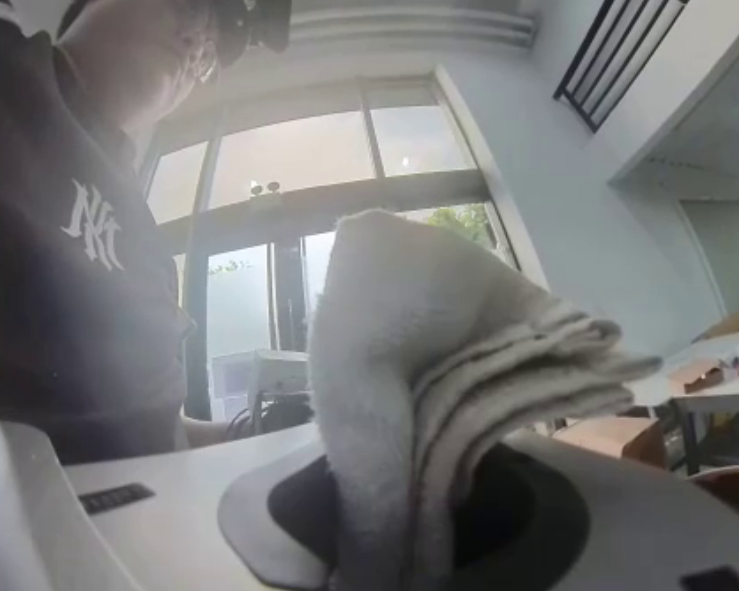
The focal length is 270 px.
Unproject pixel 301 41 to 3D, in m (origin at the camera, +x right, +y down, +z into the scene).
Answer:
(-0.856, -2.809, 2.272)

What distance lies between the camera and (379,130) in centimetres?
242.8

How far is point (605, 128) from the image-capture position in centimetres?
162.2

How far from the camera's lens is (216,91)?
2.531 meters

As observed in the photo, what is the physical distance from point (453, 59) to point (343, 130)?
1.695 metres

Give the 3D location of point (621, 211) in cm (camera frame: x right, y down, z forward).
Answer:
(224.8, -74.1, 172.0)

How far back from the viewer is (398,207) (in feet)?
7.028

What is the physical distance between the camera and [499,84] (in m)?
2.257

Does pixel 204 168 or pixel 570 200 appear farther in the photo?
pixel 204 168

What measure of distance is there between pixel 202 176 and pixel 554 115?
12.034 ft

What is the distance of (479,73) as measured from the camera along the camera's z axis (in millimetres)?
2325

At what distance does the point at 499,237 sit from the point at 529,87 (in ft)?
6.779

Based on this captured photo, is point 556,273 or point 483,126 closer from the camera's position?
point 556,273

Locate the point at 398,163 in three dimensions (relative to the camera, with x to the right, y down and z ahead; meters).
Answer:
(0.248, -1.206, 2.271)

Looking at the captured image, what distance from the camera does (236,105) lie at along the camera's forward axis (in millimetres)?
2707

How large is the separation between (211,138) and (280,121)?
79.3cm

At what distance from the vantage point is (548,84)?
2.286 m

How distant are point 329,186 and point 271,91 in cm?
186.4

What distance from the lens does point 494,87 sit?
2238mm

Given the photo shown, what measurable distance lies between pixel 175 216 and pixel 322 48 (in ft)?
7.913

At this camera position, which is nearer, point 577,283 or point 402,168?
point 577,283
